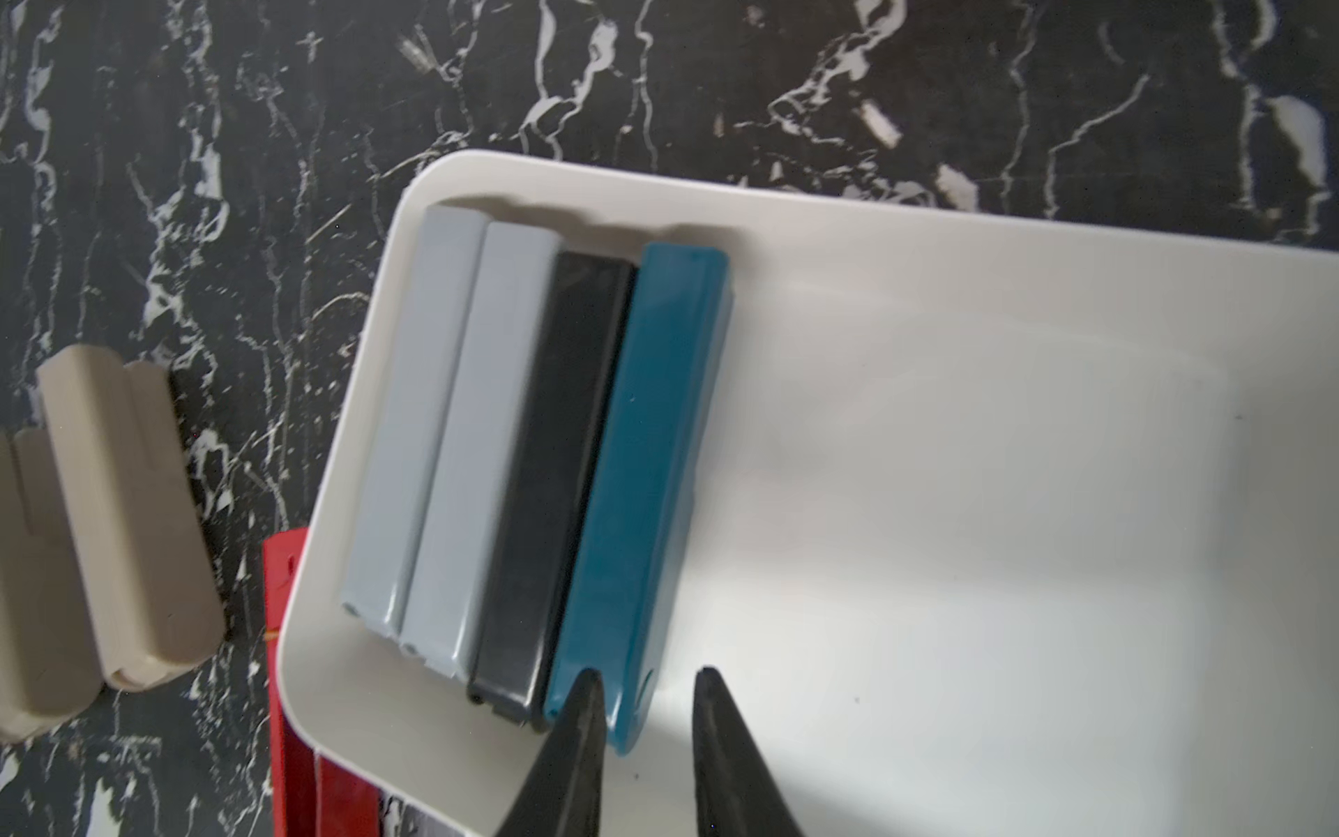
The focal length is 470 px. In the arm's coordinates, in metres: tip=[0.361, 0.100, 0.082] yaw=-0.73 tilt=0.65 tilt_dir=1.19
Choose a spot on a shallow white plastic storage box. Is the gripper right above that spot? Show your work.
Shallow white plastic storage box: pixel (1011, 585)
Spot straight below the gripper: (705, 611)
Error right in the image: about 0.091 m
Error up in the image: about 0.013 m
Image right, in the arm's axes = (cos(yaw), sin(yaw)) = (cos(-0.73), sin(-0.73)) = (0.745, -0.667)
Image up, in the arm's axes = (-sin(yaw), cos(yaw)) = (0.667, 0.745)
Move = error right * image right + error up * image up = 0.091 * (0.745, -0.667) + 0.013 * (0.667, 0.745) = (0.076, -0.051) m
New position = tip + move = (0.361, 0.100) + (0.076, -0.051) = (0.437, 0.049) m
Length of the move = sqrt(0.076^2 + (-0.051)^2) = 0.092 m
Lined up (within 0.02 m)? 0.092 >= 0.02, so no
